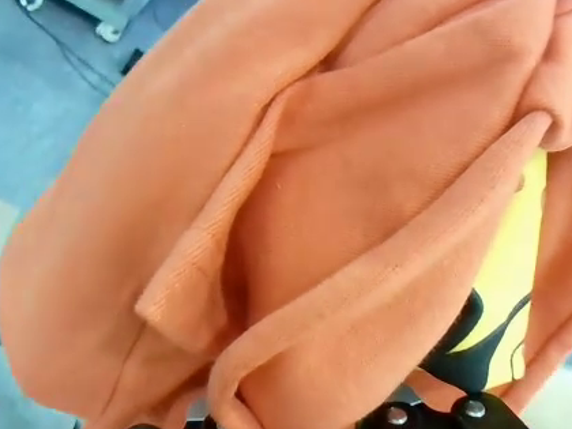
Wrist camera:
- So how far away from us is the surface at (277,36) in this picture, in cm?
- 9.3 cm.
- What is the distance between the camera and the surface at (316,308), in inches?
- 3.5 in.
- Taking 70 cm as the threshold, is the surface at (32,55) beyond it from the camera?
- Yes.
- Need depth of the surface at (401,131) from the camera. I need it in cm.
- 8.8 cm.
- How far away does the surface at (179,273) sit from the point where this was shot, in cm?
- 9.7 cm.
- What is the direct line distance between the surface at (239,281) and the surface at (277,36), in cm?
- 5.2 cm.
